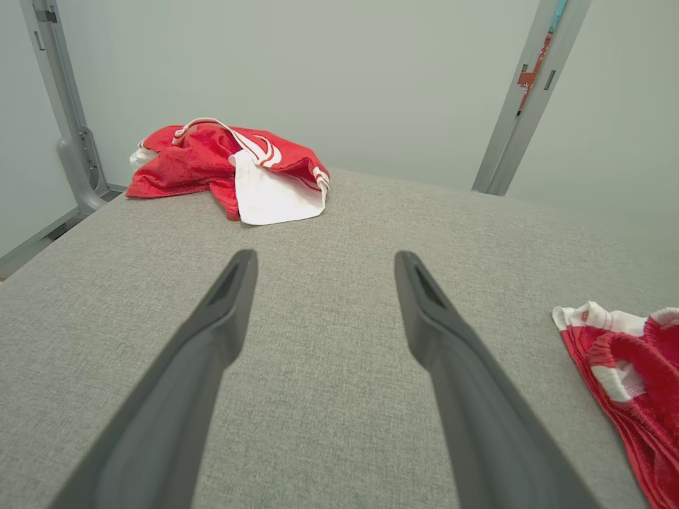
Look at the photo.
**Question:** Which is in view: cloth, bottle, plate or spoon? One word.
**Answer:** Cloth

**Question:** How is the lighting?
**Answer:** Bright and even

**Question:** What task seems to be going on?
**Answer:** The gripper seems to be handling or folding pieces of cloth on a flat surface.

**Question:** distance camera point [409, 78]
Roughly is fine.
**Answer:** 66 cm

**Question:** Could you estimate how far point [189, 370] is from the camera? Roughly is fine.
**Answer:** 7 cm

**Question:** Point [125, 297] and the folded garment at [676, 381]: which is further from the camera?
**Answer:** Point [125, 297]

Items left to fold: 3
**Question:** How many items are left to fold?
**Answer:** There are 3 items left to fold.

